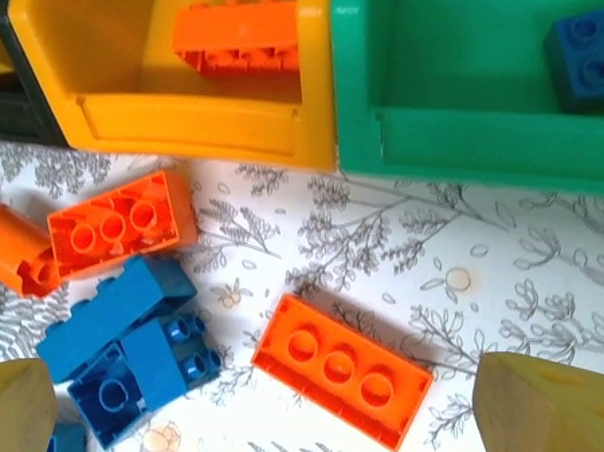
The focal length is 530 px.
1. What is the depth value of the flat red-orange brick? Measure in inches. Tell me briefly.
About 8.0 inches from the camera.
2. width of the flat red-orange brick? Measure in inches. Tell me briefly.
Something like 1.3 inches.
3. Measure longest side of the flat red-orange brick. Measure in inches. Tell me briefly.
It comes to about 2.5 inches.
